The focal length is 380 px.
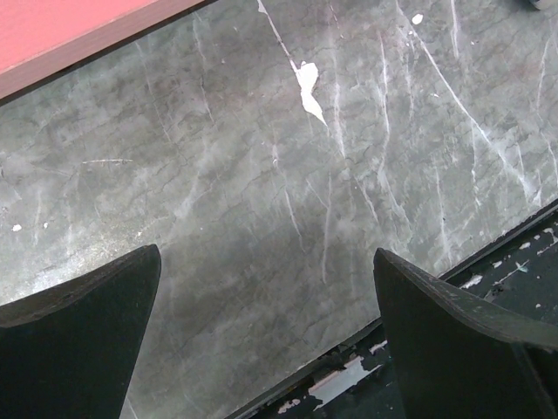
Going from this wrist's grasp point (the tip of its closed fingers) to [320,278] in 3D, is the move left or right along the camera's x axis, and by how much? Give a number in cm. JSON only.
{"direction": "right", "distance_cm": 2.6}

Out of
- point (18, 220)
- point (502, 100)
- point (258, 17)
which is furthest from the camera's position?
point (502, 100)

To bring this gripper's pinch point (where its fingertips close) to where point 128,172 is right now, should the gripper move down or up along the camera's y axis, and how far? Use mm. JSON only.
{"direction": "up", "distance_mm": 35}

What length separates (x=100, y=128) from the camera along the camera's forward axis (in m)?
0.173

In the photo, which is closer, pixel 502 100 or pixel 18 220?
pixel 18 220

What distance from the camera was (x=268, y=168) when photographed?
0.188m

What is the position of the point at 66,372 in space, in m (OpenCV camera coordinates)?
(-0.049, 0.037, 0.086)

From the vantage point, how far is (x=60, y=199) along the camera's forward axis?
0.542ft

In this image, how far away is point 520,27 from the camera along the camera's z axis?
0.236m

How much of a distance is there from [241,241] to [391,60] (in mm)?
132

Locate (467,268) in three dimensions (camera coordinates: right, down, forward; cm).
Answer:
(10.4, 3.3, 20.6)

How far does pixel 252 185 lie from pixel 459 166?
0.392 ft

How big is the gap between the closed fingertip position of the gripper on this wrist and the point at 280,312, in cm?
4.5

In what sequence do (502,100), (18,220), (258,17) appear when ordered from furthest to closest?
(502,100)
(258,17)
(18,220)

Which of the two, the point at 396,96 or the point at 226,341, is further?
the point at 396,96

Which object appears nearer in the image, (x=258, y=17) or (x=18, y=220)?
(x=18, y=220)

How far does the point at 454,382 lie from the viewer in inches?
3.15

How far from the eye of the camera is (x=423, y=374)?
0.320 ft

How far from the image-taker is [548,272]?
0.216m

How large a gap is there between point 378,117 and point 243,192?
86 millimetres

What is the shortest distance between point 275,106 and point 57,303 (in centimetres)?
13.9

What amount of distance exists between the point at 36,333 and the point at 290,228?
0.411ft

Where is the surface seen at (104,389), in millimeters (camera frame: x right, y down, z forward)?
(-49, 50, 104)

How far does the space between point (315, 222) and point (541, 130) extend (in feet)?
0.522

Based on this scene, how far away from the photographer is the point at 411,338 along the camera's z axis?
10.6 centimetres

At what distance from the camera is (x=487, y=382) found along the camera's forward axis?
67 millimetres

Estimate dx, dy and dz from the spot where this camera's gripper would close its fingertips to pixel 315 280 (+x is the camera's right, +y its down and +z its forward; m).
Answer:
(0.023, 0.017, 0.037)
